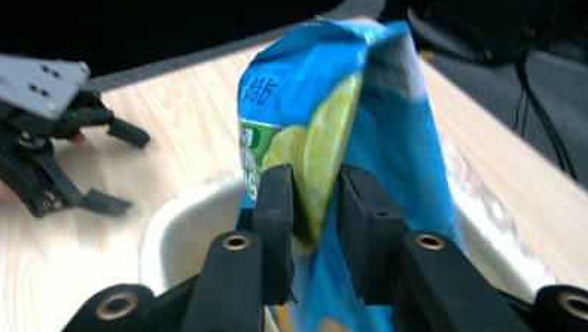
Question: How far does the surface at x=46, y=191 lie from the point of view of this shot, in inches?
Answer: 10.2 inches

Question: At what distance from the camera does the surface at x=124, y=207 appear, in inches?
Answer: 11.6 inches

Question: Work out how far the surface at x=445, y=69 is from the camera's viewpoint. In inches, please.
Answer: 59.5 inches

Question: What's the range from the camera to the surface at x=544, y=167, in inches?
Answer: 15.0 inches

Question: Where along the depth axis is the surface at x=283, y=222, counting from the camera, in inches?
Answer: 2.9 inches

Question: Estimate how far from the lens the surface at x=256, y=11 is. In inches, please.
Answer: 48.5 inches

